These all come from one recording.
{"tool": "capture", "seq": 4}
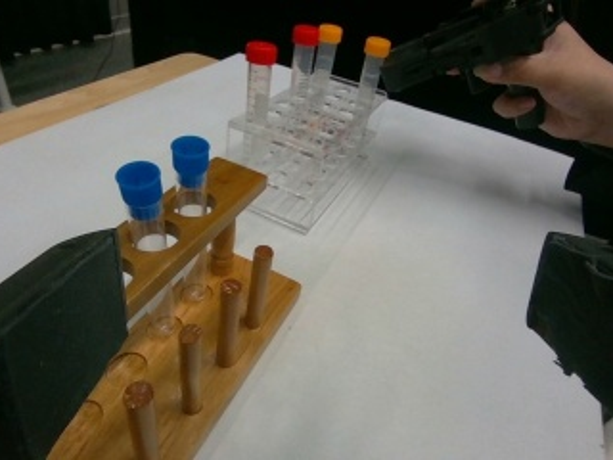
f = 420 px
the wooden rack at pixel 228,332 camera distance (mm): 196
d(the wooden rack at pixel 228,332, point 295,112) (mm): 212
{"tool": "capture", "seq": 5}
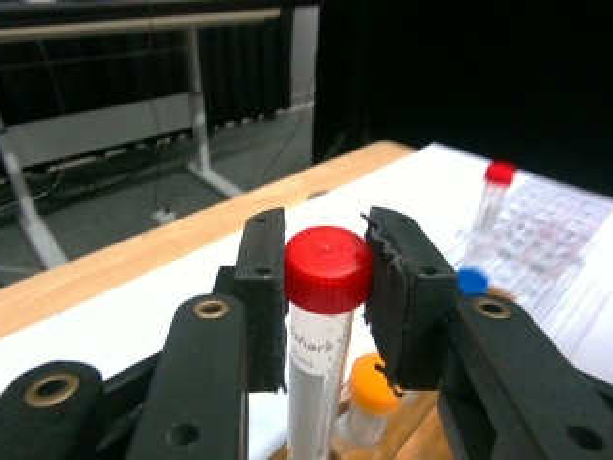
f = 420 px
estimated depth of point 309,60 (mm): 2808
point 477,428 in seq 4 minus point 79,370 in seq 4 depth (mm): 160
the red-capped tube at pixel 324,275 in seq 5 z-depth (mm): 88
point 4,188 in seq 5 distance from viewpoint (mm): 1770
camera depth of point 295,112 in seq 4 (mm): 347
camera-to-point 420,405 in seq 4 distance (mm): 234
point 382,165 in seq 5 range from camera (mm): 675
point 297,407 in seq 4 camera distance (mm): 221
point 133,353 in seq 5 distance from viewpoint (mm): 312
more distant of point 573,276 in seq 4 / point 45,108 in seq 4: point 45,108 in seq 4
